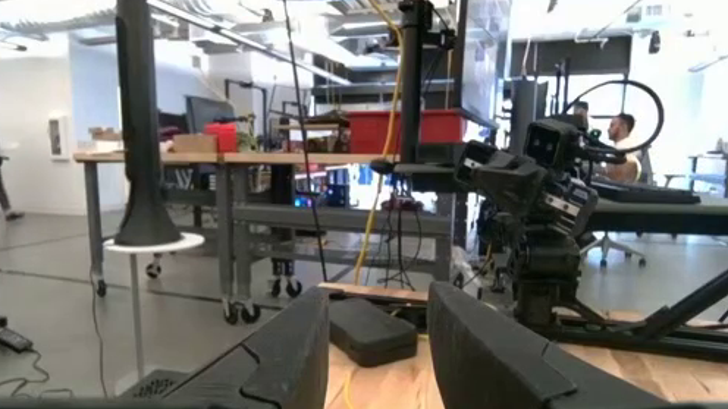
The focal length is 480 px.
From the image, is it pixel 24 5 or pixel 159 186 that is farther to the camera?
pixel 24 5

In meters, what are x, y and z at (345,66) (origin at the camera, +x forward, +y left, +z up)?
(5.816, 0.231, 1.657)

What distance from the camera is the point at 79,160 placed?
9.835 feet

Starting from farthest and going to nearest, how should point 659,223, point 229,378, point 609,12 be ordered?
point 609,12, point 659,223, point 229,378

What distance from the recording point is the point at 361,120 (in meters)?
2.25

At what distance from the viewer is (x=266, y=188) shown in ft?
10.14

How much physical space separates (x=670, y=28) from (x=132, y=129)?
5.91 meters

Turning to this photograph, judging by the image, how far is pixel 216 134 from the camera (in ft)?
9.11

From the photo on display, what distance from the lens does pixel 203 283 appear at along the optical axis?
3.50 metres

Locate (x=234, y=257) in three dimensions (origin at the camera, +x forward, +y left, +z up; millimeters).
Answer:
(2768, 771, -314)

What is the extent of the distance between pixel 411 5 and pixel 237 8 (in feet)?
16.78

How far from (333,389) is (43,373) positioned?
6.966 ft

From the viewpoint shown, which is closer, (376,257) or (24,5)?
(376,257)

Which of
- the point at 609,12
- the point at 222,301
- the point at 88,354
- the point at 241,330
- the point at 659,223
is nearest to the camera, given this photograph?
the point at 659,223

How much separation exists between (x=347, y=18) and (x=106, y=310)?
4.29m

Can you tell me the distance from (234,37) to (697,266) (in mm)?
5361

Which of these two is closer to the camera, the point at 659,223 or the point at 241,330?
the point at 659,223

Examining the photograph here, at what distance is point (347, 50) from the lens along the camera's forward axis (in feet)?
19.21

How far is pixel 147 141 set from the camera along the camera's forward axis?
6.034ft

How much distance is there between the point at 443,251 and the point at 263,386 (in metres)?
2.31

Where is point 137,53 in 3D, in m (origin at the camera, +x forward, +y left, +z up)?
(1.783, 0.867, 0.577)

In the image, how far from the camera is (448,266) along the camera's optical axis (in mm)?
2335

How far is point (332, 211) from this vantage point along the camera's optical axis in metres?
2.45
